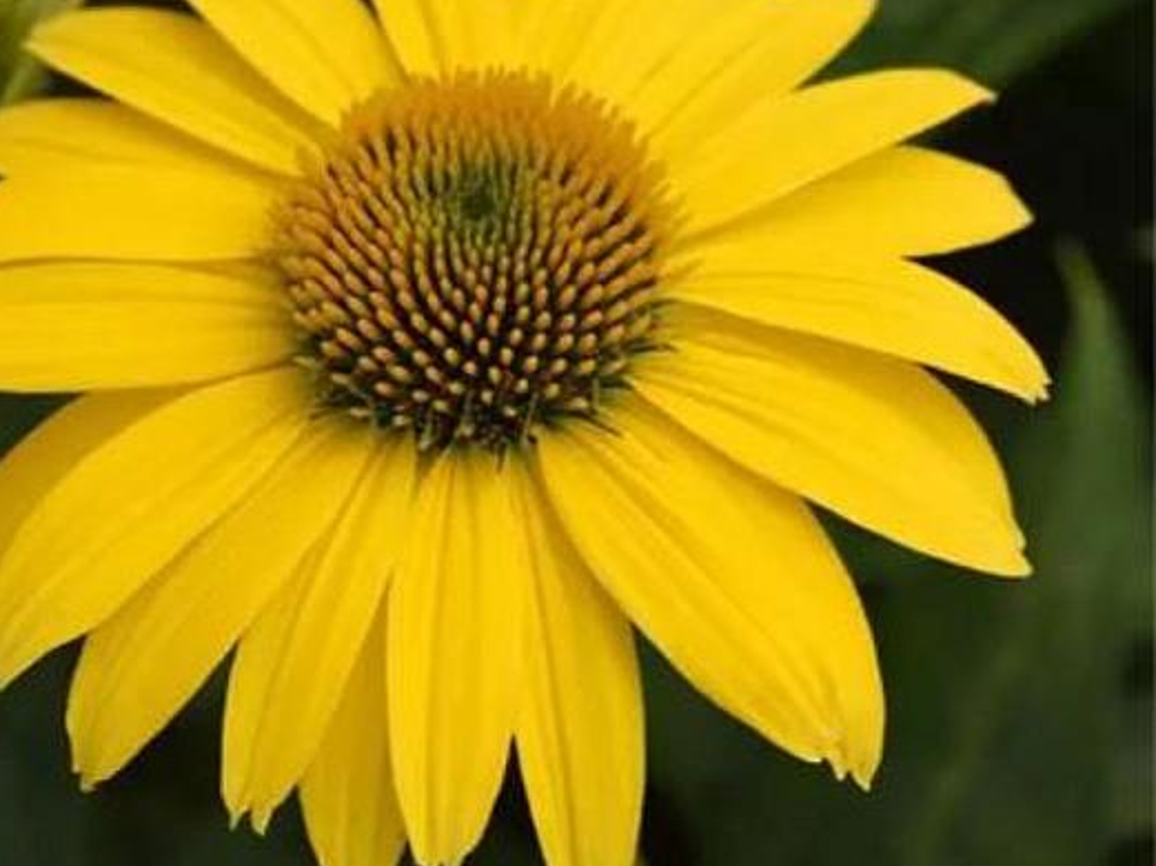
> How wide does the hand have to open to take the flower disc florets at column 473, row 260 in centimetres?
3.0 cm.
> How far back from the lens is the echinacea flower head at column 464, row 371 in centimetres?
33.4 cm.
